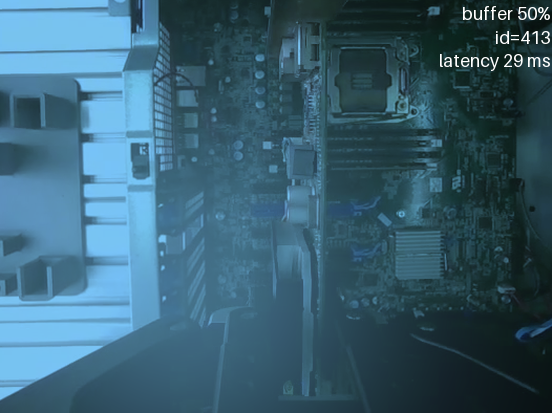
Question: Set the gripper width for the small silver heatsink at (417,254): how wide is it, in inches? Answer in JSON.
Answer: {"estimate_in": 1.7}

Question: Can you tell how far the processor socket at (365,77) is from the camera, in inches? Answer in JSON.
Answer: {"estimate_in": 14.6}

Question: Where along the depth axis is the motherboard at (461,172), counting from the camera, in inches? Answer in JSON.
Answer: {"estimate_in": 14.9}

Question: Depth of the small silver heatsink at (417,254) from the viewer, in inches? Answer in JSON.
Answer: {"estimate_in": 14.8}

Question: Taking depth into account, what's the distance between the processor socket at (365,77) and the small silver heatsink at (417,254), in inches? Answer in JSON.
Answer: {"estimate_in": 6.6}

